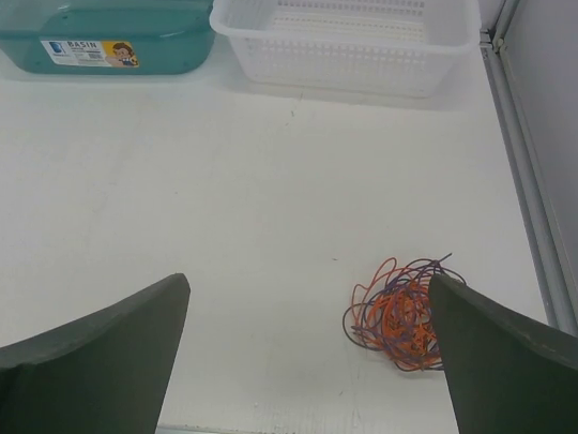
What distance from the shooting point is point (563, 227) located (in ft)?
1.590

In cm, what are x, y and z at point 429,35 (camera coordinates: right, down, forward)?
(23.4, -30.0, 69.3)

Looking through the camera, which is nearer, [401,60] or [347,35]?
[401,60]

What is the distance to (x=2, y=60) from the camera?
27.15 inches

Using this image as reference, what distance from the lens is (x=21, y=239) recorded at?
49.1 centimetres

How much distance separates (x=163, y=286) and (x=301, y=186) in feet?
1.317

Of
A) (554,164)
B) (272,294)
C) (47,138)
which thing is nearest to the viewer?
(272,294)

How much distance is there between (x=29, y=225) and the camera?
0.501 meters

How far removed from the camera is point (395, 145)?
561 mm

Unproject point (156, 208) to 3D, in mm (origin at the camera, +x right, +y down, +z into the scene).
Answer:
(-159, -10, 511)

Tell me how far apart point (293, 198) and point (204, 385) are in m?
0.234

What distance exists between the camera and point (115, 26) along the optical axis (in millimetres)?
746

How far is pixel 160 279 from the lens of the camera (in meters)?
0.455

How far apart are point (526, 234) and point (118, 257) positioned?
1.537ft

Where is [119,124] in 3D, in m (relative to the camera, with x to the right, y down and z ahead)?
(-0.236, -0.128, 0.598)

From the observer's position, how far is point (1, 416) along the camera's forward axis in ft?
0.204

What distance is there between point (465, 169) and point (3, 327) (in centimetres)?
55.5

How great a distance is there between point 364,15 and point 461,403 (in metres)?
0.742

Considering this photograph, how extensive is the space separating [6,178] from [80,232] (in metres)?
0.143

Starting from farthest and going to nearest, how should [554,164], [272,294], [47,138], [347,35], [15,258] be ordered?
1. [347,35]
2. [47,138]
3. [554,164]
4. [15,258]
5. [272,294]

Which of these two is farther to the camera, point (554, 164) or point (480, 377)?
point (554, 164)

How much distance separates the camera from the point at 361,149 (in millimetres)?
557

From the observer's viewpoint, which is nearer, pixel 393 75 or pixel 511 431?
pixel 511 431
